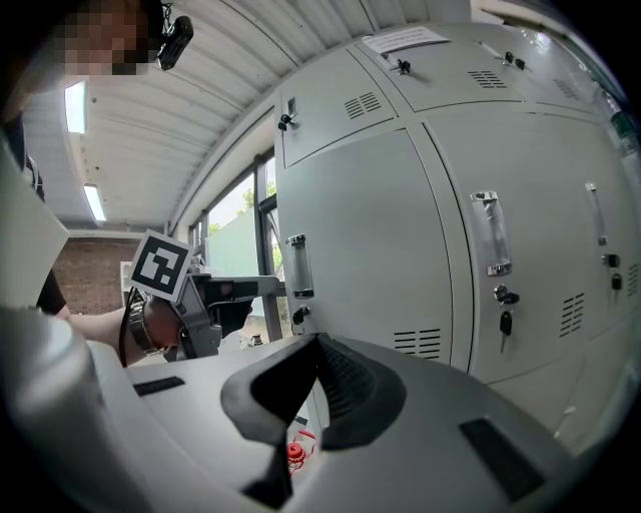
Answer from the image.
Query: Point to a door.
Result: [371, 250]
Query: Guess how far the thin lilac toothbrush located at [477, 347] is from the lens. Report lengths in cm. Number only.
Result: thin lilac toothbrush not found
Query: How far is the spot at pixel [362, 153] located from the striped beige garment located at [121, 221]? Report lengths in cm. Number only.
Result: no striped beige garment in view
